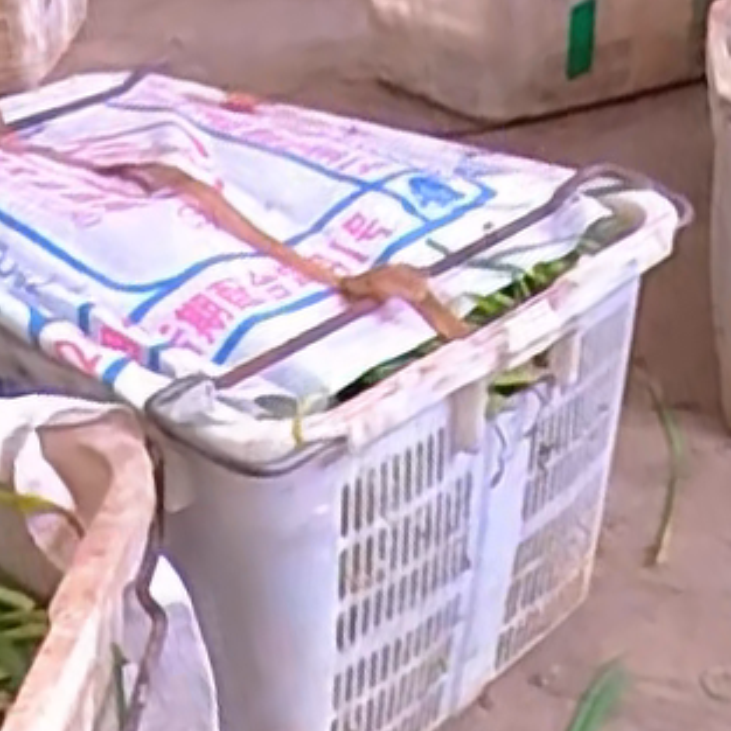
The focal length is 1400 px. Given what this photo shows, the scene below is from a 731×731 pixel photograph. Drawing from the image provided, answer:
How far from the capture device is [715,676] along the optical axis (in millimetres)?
1173

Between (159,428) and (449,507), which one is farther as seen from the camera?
(449,507)

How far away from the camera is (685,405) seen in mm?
1592

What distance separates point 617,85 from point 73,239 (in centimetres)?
201.3

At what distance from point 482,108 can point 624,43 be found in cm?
31.1

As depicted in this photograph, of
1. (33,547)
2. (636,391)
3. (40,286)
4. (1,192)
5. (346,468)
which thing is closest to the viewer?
(33,547)

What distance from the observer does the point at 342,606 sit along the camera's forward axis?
0.898 metres

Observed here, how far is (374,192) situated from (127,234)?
207mm

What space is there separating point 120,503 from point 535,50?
221.8 cm

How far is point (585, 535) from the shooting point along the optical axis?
3.814 feet

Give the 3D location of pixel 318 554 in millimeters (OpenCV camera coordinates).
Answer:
(-29, 116, 861)

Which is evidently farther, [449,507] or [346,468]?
[449,507]

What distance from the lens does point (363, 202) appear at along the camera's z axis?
3.627 ft

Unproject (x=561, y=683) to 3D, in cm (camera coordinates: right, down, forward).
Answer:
(15.9, 25.9, 115.9)

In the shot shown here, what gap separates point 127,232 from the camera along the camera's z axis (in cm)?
103.9

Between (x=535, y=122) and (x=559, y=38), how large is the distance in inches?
6.48

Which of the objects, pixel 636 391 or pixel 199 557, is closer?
pixel 199 557

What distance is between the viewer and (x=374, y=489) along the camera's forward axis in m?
0.872

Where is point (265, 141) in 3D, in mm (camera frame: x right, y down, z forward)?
(-88, -196, 1226)

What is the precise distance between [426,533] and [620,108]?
6.693ft

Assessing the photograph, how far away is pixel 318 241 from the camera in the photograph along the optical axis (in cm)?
106.0

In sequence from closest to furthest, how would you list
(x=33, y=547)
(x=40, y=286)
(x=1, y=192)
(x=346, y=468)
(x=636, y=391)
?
(x=33, y=547) → (x=346, y=468) → (x=40, y=286) → (x=1, y=192) → (x=636, y=391)

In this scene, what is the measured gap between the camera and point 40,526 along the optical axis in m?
0.739
